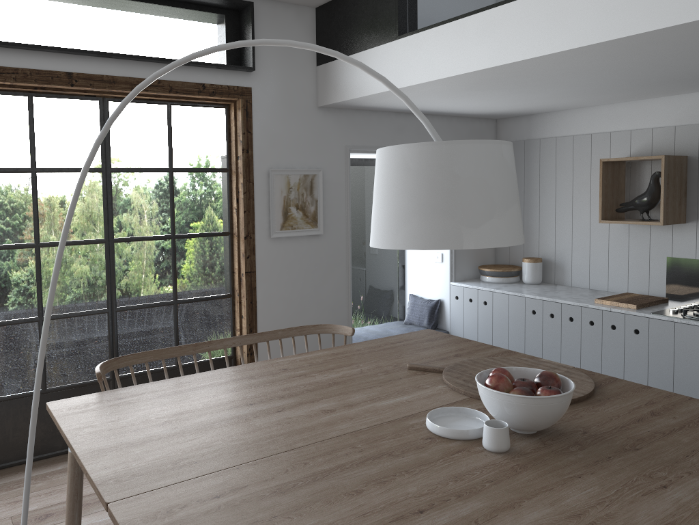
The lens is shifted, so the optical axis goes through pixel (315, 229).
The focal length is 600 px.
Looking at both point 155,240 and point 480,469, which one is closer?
point 480,469

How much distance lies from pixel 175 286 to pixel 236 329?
1.77 ft

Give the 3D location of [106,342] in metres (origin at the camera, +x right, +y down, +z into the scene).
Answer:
(-1.29, 0.70, 3.74)

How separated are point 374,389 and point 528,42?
173cm

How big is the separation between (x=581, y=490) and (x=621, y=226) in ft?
10.9

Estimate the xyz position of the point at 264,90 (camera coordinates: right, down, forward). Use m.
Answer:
(-0.34, -0.95, 4.09)

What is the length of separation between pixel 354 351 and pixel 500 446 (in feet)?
4.07

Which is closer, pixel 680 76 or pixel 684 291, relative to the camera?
pixel 680 76

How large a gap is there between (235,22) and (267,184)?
1.11 meters

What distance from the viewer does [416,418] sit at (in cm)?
213

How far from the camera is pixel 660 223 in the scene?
3.92 meters

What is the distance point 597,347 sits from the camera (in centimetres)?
404

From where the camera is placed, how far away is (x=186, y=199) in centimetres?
398

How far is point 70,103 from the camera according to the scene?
11.7ft

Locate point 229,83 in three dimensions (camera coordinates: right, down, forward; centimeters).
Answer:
(-56, -96, 395)

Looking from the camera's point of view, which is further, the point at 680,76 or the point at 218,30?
the point at 218,30

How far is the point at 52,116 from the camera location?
11.5 ft

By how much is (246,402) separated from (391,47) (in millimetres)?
2304

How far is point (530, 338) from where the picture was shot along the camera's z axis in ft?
14.7

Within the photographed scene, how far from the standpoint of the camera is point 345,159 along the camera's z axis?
4.49 m

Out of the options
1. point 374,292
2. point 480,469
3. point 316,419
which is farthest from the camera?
point 374,292

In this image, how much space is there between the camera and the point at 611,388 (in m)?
2.40

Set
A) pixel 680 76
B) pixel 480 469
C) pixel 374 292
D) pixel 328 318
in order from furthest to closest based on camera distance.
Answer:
pixel 374 292, pixel 328 318, pixel 680 76, pixel 480 469
